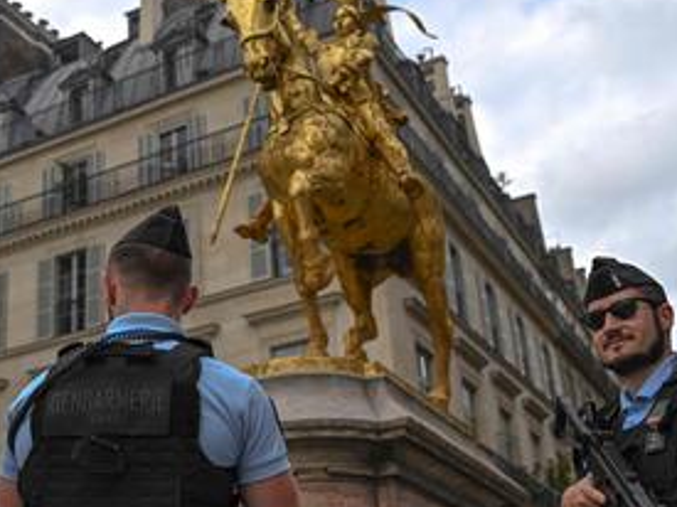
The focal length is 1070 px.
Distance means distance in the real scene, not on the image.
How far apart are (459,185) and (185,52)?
861 centimetres

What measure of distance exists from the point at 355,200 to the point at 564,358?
33.7m

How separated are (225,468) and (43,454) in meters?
0.43

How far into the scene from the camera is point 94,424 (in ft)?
7.91

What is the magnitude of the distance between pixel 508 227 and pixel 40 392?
3490 cm

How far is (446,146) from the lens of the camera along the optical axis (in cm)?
3095

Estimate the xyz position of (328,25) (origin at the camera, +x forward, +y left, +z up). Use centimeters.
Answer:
(2642, 26, 561)

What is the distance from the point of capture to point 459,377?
26.3 meters

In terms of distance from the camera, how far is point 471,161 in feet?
111

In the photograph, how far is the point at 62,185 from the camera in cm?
2855

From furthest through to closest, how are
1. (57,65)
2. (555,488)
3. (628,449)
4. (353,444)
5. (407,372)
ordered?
(57,65)
(555,488)
(407,372)
(353,444)
(628,449)

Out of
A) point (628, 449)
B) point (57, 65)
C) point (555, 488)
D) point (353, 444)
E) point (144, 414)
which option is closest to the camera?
point (144, 414)

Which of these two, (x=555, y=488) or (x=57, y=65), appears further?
(x=57, y=65)

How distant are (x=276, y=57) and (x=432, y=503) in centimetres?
297

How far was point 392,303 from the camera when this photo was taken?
23222 millimetres

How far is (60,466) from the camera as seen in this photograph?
2.41 m

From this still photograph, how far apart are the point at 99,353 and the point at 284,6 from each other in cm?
483

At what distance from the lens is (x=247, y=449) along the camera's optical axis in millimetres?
2537

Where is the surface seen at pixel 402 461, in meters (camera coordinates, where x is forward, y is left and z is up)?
(6.32, -0.37, -1.22)

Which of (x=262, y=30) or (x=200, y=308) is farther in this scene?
(x=200, y=308)

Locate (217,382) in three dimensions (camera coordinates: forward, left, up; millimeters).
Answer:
(2528, 288, -307)

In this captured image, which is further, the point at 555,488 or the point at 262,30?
the point at 555,488

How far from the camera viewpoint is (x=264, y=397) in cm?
260
